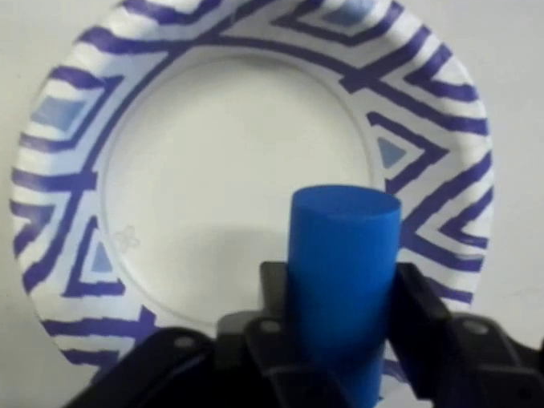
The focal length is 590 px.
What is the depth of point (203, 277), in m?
0.220
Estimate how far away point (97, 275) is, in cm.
20.0
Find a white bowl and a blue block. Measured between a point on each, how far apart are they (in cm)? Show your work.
White bowl: pixel (233, 150), depth ≈ 20.8 cm
Blue block: pixel (344, 239), depth ≈ 14.7 cm
Gap across the image ≈ 4.2 cm
Depth gap = 20.8 − 14.7 = 6.1 cm
Straight-line distance = √(gap across the image² + depth gap²) = √(4.2² + 6.1²) = 7.4 cm
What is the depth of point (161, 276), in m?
0.218
